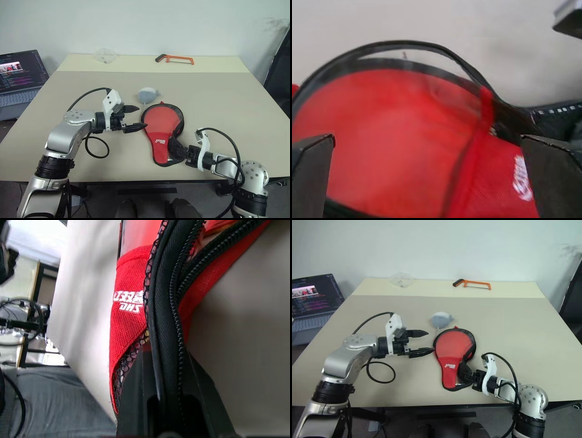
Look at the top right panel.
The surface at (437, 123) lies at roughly 22.0 centimeters from the camera.
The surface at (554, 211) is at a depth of 8.5 centimeters.
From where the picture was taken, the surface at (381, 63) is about 24.8 centimeters away.
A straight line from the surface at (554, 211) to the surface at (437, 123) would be 14.1 centimeters long.
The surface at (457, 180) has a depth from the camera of 18.5 centimeters.
